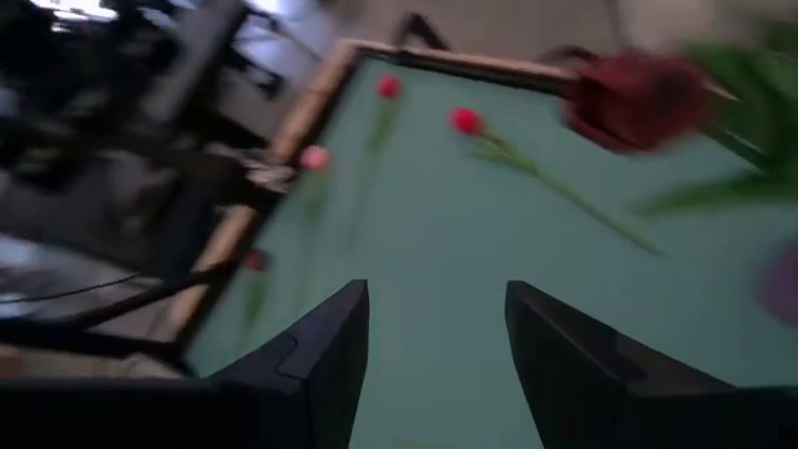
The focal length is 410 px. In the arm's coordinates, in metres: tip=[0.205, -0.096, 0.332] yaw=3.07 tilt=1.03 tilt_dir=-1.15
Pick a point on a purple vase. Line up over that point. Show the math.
Purple vase: pixel (777, 284)
Where the gripper would land: (663, 399)
Offset right in the picture ≈ 0.104 m
Offset up in the picture ≈ 0.080 m
Picture right, in the arm's axes = (cos(yaw), sin(yaw)) = (cos(3.07), sin(3.07)) = (-0.997, 0.072)
Picture up, in the arm's axes = (-sin(yaw), cos(yaw)) = (-0.072, -0.997)
Move = offset right × picture right + offset up × picture up = 0.104 × (-0.997, 0.072) + 0.080 × (-0.072, -0.997) = (-0.109, -0.072) m
Goal = tip + move = (0.205, -0.096) + (-0.109, -0.072) = (0.096, -0.168) m
Distance to move = √((-0.109)² + (-0.072)²) = 0.131 m
Already lined up (within 0.02 m)? 0.131 ≥ 0.02, so no
